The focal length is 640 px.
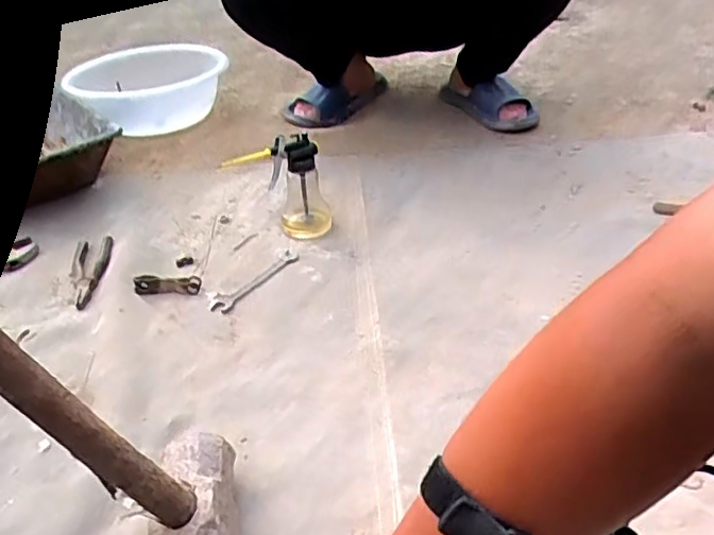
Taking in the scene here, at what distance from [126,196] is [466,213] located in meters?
0.586

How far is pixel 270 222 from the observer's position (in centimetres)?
103.3

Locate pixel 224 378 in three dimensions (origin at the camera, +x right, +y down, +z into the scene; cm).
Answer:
(-15.6, 13.1, 75.2)

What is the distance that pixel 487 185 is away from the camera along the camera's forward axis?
3.512 ft

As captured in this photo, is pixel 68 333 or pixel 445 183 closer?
pixel 68 333

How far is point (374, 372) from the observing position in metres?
0.754

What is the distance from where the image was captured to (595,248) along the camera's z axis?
904 millimetres

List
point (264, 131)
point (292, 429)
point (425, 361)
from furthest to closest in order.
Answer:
1. point (264, 131)
2. point (425, 361)
3. point (292, 429)

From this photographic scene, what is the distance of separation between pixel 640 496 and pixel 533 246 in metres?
0.706

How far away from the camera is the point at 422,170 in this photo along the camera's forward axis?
1109 millimetres

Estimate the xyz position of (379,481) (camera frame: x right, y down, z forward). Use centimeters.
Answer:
(2.2, 20.6, 61.5)

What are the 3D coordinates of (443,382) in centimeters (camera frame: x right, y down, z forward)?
(9.8, 13.0, 72.1)

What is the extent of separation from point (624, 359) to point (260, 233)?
2.701ft

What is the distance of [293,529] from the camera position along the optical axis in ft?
1.912

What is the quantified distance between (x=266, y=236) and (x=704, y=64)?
108.1 centimetres

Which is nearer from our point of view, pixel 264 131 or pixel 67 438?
pixel 67 438

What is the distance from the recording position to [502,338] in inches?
30.52

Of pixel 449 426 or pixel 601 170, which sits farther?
pixel 601 170

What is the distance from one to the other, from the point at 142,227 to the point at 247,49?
0.990 m

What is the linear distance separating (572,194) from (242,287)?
1.775 ft

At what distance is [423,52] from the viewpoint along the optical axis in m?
1.550

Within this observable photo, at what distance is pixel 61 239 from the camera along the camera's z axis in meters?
1.007

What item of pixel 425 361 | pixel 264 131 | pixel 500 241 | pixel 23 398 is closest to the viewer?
pixel 23 398
